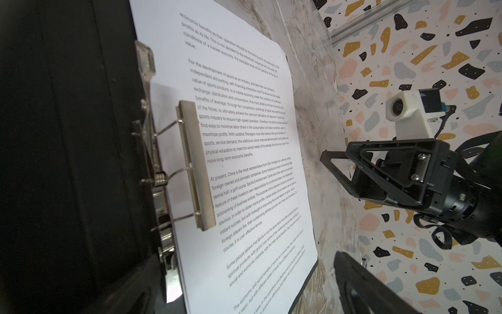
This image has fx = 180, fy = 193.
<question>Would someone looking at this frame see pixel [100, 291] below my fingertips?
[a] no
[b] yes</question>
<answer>b</answer>
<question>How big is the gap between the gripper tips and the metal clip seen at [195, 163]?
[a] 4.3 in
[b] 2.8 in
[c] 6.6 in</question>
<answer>b</answer>
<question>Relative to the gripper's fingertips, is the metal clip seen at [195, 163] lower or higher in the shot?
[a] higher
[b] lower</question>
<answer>a</answer>
